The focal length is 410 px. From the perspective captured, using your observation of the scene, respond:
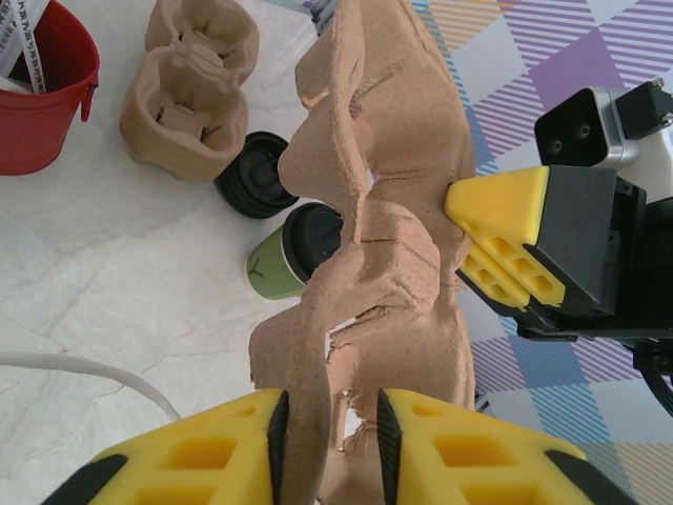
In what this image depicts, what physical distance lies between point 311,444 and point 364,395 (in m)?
0.086

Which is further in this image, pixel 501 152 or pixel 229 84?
pixel 501 152

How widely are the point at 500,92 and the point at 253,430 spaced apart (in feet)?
2.105

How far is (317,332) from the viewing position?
9.6cm

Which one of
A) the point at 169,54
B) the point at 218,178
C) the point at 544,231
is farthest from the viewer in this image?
the point at 218,178

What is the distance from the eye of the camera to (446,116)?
0.191 metres

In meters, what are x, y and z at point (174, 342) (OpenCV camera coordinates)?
(-0.147, 0.083, 0.387)

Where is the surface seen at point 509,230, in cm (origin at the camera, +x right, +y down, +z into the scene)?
(6.9, -0.9, 15.9)

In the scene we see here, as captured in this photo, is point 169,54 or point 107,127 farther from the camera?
point 107,127

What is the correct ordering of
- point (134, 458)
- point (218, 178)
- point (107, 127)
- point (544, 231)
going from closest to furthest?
point (134, 458), point (544, 231), point (107, 127), point (218, 178)

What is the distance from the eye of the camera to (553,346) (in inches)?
23.98

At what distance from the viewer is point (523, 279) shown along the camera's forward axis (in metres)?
0.175

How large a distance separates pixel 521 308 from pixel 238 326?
0.311 metres

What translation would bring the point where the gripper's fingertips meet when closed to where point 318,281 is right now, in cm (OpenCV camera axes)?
(-0.4, -2.8, 1.2)

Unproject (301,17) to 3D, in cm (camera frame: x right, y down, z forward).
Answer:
(-4.9, -39.7, 68.8)

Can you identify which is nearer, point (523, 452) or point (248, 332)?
point (523, 452)

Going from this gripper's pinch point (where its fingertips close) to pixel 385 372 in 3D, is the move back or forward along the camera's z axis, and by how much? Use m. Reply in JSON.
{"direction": "forward", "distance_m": 0.077}

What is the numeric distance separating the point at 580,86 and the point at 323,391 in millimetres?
597

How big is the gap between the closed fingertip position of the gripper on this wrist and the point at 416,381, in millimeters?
82

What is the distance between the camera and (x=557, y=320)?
192 millimetres

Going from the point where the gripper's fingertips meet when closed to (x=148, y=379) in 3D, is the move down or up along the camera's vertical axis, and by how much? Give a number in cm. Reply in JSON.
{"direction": "down", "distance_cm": 7.6}

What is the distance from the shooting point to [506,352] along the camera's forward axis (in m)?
0.662

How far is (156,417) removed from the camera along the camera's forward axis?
1.172ft

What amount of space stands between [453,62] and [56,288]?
0.603 meters

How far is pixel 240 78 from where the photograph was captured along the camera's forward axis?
433 millimetres

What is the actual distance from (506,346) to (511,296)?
1.727 feet

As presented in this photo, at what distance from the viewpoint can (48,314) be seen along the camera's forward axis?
32.9cm
